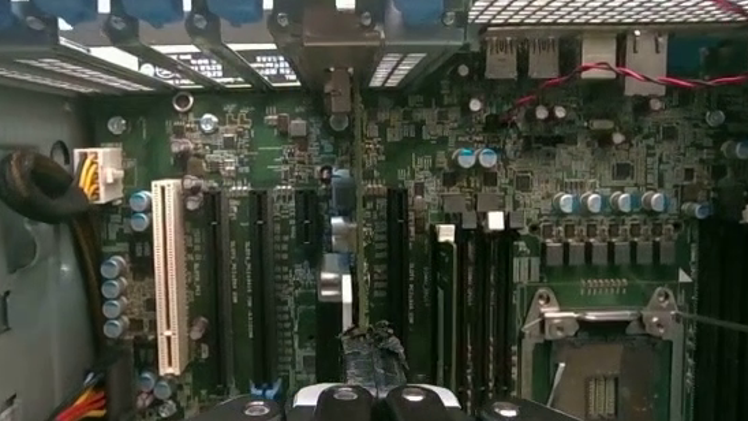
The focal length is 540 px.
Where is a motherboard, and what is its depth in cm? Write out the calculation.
Pixel: (505, 248)
Opposite edges: (102, 231), (697, 258)
Span in pixels = √((697 - 102)² + (258 - 231)²) = 596 px
Physical span ≈ 27.4 cm
Distance from the camera = focal length · physical span / span in pixels = 540 · 27.4 / 596 = 24.8 cm
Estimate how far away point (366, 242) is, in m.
0.247
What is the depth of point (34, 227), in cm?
20.0
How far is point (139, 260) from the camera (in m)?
0.245
